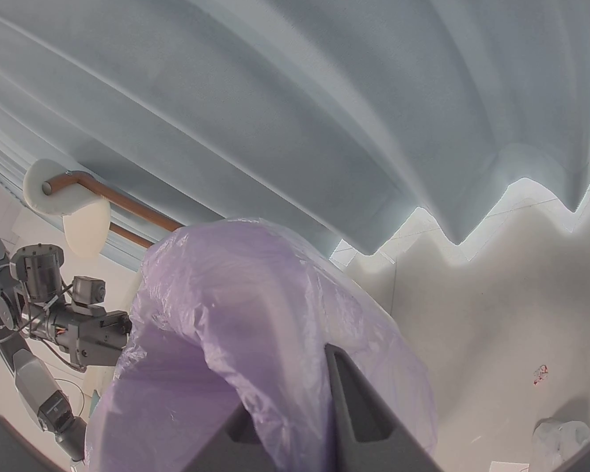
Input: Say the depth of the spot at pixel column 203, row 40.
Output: 0.248 metres
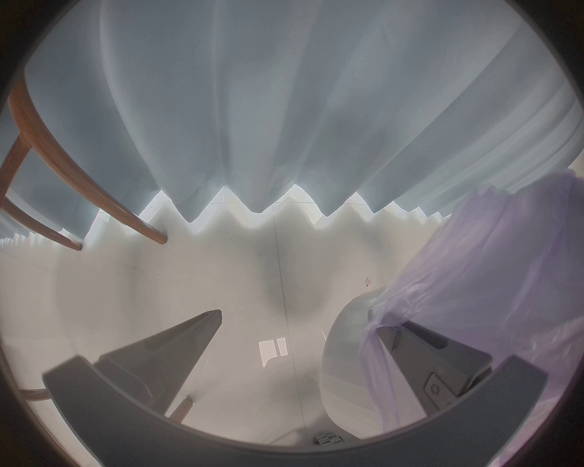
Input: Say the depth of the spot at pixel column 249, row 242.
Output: 0.418 metres
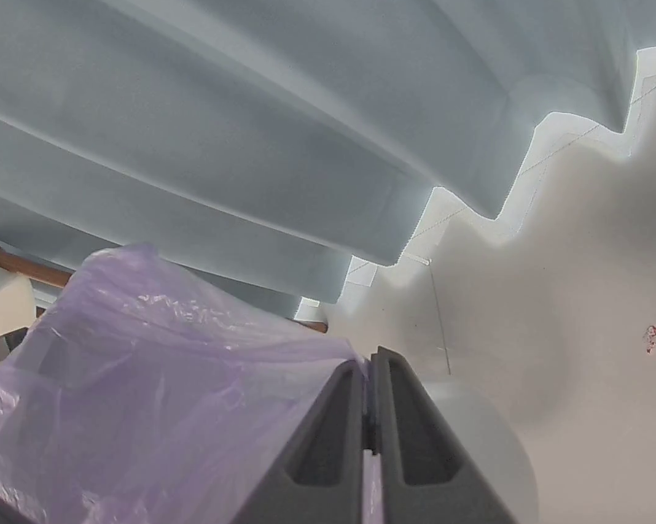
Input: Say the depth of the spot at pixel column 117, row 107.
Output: 0.292 metres
